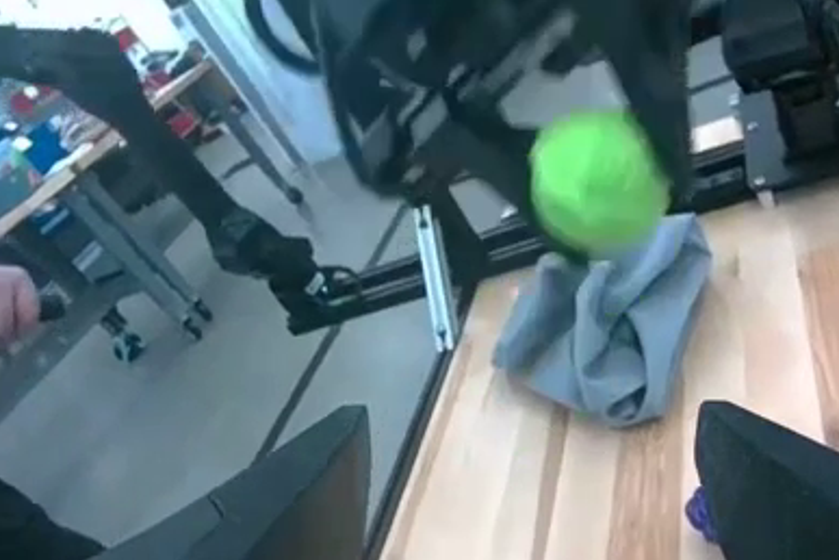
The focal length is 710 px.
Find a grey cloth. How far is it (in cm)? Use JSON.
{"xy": [592, 337], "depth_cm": 52.2}
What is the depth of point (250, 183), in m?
4.384
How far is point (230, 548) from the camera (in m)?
0.063
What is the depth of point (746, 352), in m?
0.509
